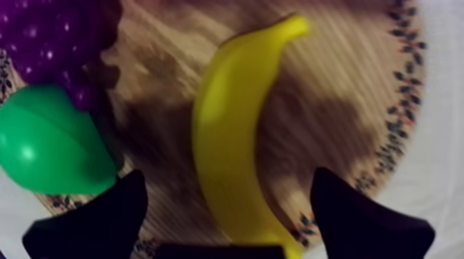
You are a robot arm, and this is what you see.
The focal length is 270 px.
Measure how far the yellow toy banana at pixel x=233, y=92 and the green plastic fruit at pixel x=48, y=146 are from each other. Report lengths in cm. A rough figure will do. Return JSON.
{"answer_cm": 9}

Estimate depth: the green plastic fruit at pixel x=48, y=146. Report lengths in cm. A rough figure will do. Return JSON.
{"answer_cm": 10}

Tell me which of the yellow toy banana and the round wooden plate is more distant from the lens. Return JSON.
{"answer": "round wooden plate"}

